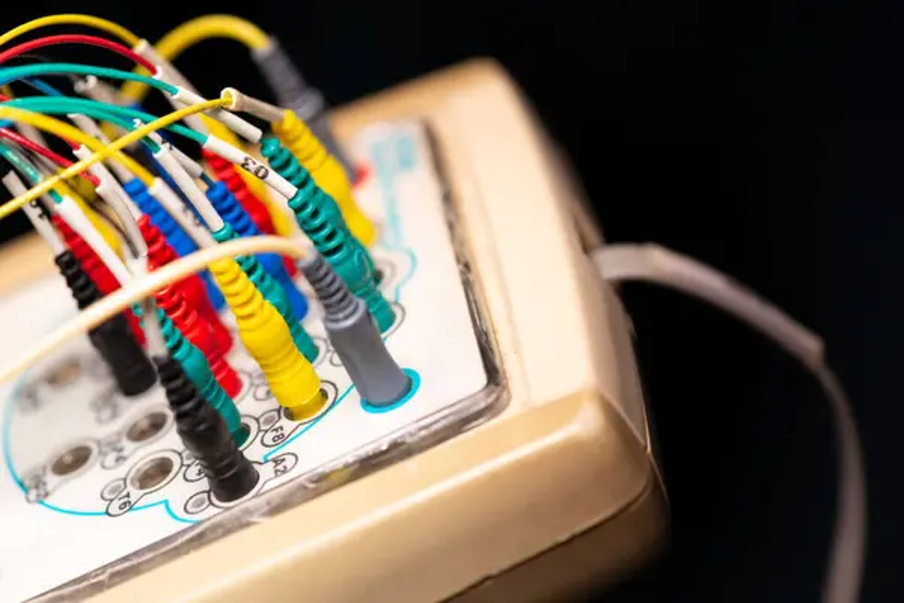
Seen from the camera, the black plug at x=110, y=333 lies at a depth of 11.6 inches.
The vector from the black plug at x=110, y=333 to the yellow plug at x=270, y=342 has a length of 1.7 inches.
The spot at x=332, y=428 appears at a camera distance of 10.6 inches.
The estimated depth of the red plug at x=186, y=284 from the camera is 11.3 inches.
